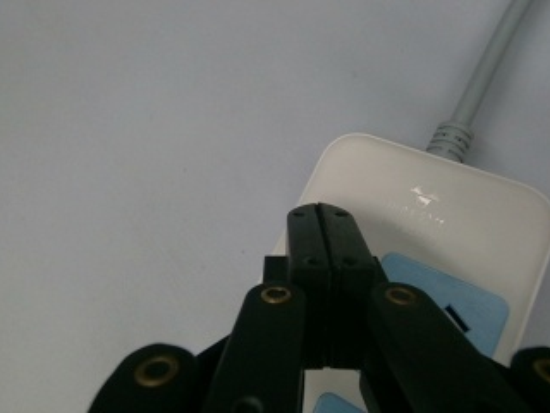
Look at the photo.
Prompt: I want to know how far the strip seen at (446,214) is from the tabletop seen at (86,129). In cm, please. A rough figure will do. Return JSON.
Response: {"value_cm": 18}

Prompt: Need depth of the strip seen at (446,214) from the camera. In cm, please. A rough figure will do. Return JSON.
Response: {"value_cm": 11}

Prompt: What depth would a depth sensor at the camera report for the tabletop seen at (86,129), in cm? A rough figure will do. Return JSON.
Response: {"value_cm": 20}

